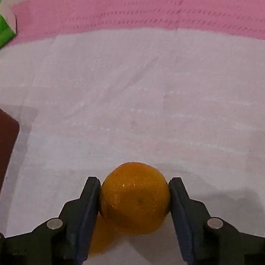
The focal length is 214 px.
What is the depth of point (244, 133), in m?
0.14
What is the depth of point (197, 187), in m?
0.13
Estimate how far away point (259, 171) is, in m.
0.12
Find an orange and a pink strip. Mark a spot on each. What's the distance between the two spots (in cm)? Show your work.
Orange: pixel (135, 198), depth ≈ 9.6 cm
Pink strip: pixel (204, 4), depth ≈ 20.1 cm
Offset in the image plane ≈ 18.9 cm
Depth offset = 20.1 − 9.6 = 10.5 cm
Total distance = √(offset in the image plane² + depth offset²) = √(18.9² + 10.5²) = 21.6 cm
